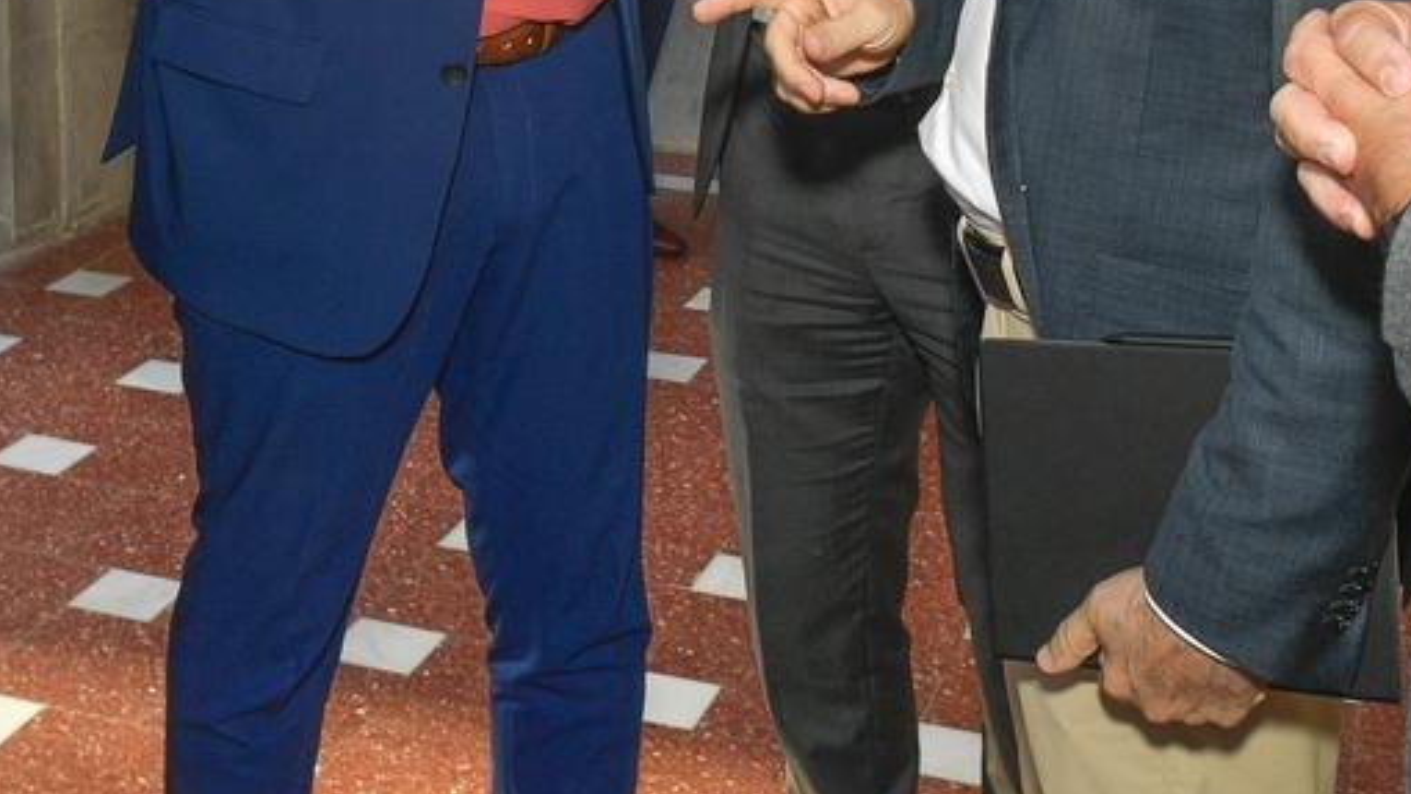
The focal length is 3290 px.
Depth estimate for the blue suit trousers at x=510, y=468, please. 266.7 centimetres or so.
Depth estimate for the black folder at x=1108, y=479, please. 197.0 centimetres or so.
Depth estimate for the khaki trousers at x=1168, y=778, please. 208.4 centimetres or so.
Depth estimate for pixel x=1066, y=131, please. 206.1 centimetres or so.
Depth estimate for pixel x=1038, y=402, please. 195.6 centimetres or so.
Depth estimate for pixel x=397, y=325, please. 252.1 centimetres or so.
